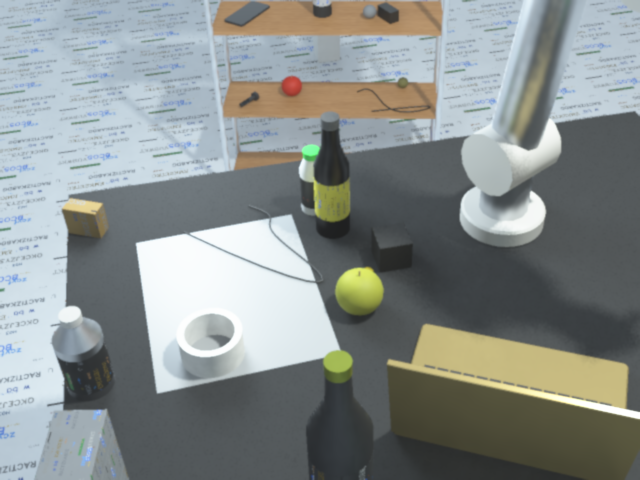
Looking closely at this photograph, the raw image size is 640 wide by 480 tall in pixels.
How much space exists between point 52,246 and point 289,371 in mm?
1831

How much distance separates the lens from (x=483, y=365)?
48.96 inches

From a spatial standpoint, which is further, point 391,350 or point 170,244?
point 170,244

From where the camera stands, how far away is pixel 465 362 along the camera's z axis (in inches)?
49.17

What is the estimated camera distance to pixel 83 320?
3.865ft

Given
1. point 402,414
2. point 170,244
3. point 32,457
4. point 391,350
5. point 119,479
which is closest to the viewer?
point 119,479

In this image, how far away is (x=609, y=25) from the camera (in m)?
3.91

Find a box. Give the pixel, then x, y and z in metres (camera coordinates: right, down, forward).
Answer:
(85,218), at (-0.406, -0.037, 1.479)

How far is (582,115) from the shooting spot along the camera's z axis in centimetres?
336.2

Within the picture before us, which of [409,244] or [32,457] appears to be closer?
[409,244]

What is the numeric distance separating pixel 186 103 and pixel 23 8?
129.7 cm

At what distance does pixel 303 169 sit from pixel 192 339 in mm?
364

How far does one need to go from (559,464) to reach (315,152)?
0.65 metres

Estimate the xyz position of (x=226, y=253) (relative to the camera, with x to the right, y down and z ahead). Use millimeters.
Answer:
(-160, 23, 1462)

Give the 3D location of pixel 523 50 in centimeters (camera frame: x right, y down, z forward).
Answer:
(29.3, -27.2, 122.9)

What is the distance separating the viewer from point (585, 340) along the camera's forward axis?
4.230 feet

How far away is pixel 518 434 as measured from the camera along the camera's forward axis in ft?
3.49

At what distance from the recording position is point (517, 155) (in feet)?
4.39
